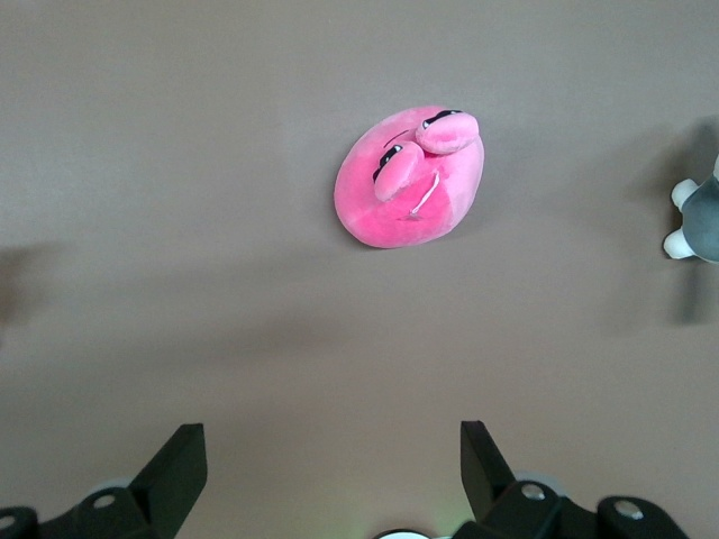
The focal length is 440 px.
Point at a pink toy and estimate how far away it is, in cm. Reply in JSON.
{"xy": [408, 179], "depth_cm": 42.8}
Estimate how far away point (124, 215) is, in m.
0.590
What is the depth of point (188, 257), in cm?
60.5
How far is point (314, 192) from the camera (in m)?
0.595
